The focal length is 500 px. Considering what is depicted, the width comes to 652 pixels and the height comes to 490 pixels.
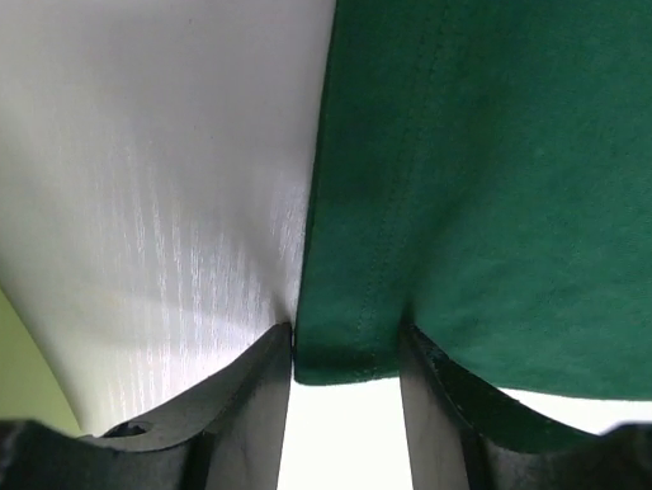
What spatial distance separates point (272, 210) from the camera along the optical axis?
120 millimetres

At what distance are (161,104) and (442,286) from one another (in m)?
0.081

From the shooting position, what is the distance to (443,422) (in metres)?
0.077

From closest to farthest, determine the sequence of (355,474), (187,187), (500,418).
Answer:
(500,418) → (187,187) → (355,474)

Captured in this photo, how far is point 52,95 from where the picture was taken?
0.104m

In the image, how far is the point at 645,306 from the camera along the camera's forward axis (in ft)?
0.438

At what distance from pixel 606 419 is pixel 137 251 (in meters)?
0.166

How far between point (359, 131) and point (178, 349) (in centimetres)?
9.1

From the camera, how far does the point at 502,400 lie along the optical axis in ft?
0.278

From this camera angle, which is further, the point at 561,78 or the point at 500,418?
the point at 561,78

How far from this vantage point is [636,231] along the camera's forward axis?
11.8cm

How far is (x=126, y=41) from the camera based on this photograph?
0.319ft

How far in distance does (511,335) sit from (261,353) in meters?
0.076

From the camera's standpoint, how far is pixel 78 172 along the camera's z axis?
0.115 meters

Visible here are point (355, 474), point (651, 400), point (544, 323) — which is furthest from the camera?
point (355, 474)

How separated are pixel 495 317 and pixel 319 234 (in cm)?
5.8

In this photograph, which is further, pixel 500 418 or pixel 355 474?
pixel 355 474

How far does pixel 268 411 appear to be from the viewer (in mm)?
104

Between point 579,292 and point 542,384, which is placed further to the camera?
point 542,384

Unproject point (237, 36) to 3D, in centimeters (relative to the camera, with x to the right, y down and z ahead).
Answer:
(-1.6, -3.9, 9.6)

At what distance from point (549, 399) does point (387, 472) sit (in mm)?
76

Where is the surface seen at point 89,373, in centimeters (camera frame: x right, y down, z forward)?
(-7.7, 4.2, 16.2)

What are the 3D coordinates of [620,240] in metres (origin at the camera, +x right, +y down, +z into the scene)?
(0.073, -0.001, 0.120)
